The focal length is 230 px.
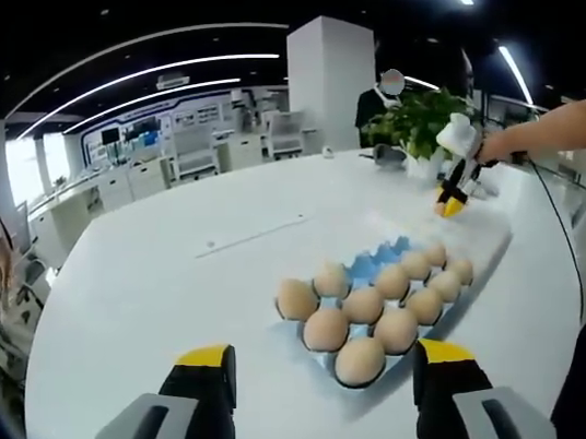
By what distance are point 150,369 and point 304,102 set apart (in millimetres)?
3454

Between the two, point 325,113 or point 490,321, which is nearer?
point 490,321

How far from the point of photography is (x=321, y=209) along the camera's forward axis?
1.783 feet

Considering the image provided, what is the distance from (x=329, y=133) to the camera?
2886 mm

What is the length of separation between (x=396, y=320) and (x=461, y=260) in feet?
0.488

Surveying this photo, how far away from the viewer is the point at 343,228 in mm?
452

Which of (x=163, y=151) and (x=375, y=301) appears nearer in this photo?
(x=375, y=301)

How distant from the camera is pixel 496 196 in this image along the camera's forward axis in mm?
572

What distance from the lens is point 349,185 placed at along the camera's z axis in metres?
0.685

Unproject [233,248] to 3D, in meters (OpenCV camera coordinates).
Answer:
(-0.113, 0.053, 0.424)

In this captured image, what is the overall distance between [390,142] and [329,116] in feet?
7.316

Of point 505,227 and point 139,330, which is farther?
point 505,227

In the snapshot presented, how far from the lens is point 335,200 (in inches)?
23.05

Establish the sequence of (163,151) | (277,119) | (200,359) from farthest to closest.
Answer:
(277,119) → (163,151) → (200,359)

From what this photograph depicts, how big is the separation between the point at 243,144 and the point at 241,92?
3.517 meters

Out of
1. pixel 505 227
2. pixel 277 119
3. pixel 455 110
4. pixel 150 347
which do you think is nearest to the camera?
pixel 150 347

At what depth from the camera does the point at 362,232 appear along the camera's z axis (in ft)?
1.430

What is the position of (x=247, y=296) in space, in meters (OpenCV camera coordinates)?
(-0.065, 0.106, 0.308)

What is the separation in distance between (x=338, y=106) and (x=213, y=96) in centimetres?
387.1

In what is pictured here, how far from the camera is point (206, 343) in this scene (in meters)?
0.237

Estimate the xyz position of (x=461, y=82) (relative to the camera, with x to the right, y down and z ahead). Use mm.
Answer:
(1292, -1153, 1242)

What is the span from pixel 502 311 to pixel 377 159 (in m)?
0.771

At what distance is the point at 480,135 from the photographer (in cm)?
29.5
